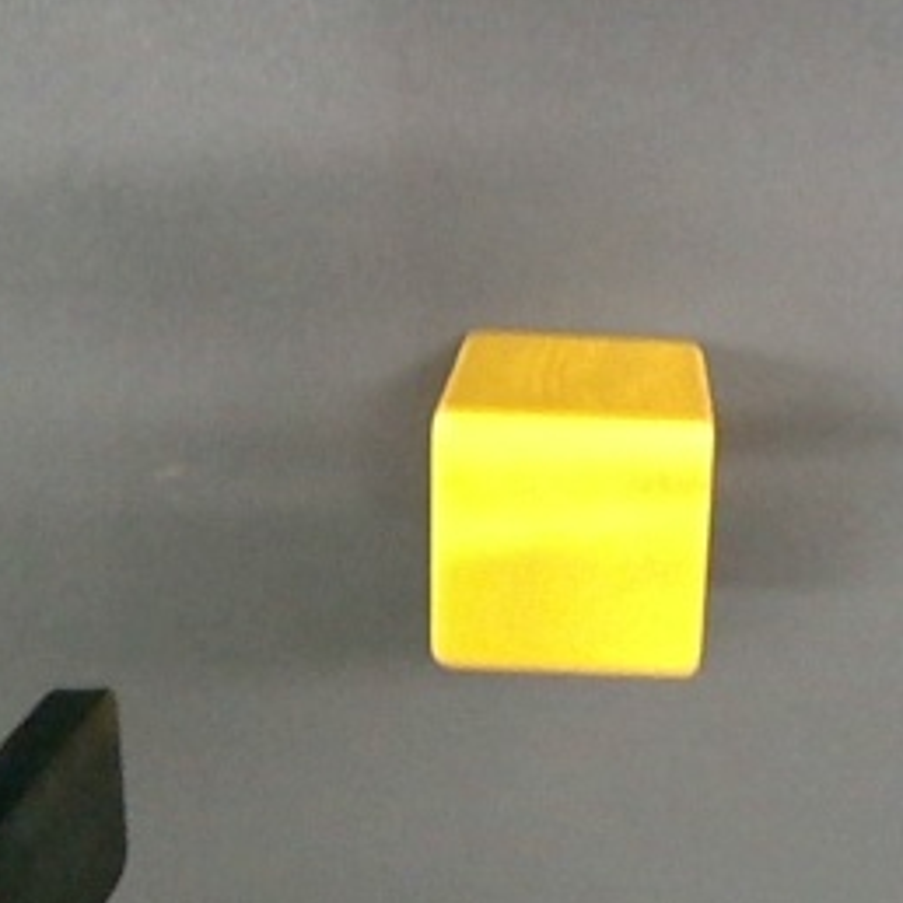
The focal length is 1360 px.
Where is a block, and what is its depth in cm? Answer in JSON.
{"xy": [572, 502], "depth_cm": 23.5}
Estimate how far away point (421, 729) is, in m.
0.304
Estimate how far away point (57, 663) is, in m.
0.303
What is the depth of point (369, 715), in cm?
30.4
